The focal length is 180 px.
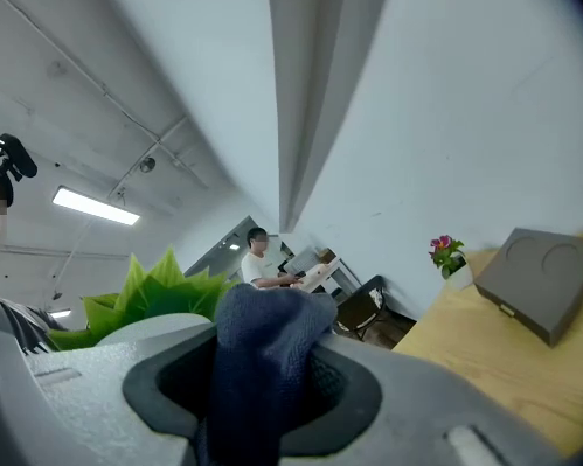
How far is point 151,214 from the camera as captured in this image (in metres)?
2.703

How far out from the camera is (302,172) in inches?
44.53

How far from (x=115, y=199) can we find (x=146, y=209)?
84.5 cm

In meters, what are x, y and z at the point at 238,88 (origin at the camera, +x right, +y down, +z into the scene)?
(-0.172, -0.550, 0.539)

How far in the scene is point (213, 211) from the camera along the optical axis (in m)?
3.216

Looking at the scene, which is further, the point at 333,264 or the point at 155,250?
the point at 155,250

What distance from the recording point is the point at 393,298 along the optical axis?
4.465ft

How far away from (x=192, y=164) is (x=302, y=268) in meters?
2.300

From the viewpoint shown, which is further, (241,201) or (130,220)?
(241,201)

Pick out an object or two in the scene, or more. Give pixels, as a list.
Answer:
- dark blue cloth (259, 376)
- leaves (161, 283)

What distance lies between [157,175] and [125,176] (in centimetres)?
68.0

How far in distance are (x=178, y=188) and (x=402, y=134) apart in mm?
3382

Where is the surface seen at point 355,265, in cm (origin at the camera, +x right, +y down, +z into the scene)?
(59.9, 29.6, 162.1)

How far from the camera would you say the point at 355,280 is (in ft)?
5.955

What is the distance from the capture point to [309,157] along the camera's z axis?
3.045ft

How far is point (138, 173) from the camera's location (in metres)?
1.820

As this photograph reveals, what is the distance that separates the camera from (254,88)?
486 millimetres

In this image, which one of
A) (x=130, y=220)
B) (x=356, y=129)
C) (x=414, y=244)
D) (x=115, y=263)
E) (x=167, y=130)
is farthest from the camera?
(x=115, y=263)
